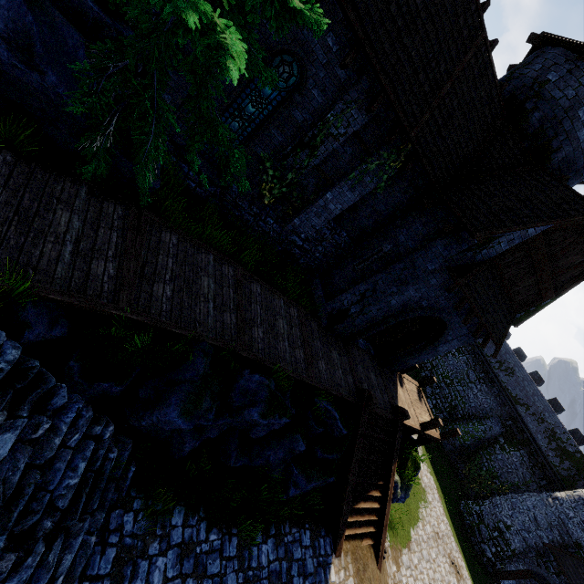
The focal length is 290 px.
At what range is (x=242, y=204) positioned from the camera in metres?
10.0

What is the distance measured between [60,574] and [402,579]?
16150mm

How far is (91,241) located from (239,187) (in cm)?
313

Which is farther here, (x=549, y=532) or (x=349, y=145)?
(x=549, y=532)

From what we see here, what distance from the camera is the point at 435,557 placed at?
1727 cm

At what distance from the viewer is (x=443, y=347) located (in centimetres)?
1360

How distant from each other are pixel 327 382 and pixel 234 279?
14.6ft

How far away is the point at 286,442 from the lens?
7477mm

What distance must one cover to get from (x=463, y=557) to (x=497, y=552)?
5.02 m

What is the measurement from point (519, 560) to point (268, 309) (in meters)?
30.1

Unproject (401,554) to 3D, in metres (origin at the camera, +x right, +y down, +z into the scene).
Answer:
(5.60, 13.36, 14.88)

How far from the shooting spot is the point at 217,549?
636 cm

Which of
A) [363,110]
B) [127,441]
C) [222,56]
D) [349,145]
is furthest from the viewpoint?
[349,145]

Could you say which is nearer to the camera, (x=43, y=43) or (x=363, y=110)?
(x=43, y=43)

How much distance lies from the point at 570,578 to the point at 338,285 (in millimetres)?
27301

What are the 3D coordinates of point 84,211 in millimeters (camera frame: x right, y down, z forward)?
(-3980, -1548, 5598)

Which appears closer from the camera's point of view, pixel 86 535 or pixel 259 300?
pixel 86 535

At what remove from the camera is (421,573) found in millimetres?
15328

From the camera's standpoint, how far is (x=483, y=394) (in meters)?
31.1

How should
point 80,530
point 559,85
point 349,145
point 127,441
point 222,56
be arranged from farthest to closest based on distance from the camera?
1. point 559,85
2. point 349,145
3. point 127,441
4. point 80,530
5. point 222,56

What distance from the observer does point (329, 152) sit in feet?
29.9

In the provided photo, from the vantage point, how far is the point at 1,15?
3.74 metres

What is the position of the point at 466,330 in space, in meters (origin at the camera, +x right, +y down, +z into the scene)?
(7.64, 1.70, 12.77)
